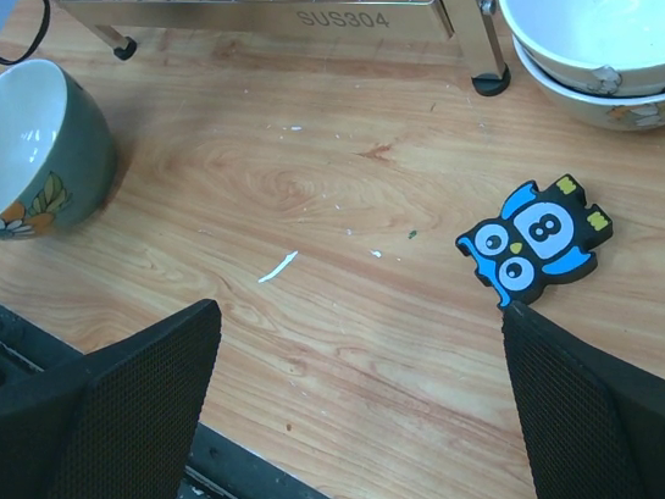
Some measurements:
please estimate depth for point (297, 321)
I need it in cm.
33.4cm.
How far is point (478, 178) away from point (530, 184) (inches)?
1.6in.
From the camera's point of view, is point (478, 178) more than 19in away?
No.
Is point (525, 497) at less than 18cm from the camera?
No.
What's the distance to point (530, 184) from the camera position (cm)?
26.7cm.
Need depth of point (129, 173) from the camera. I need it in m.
0.466m.
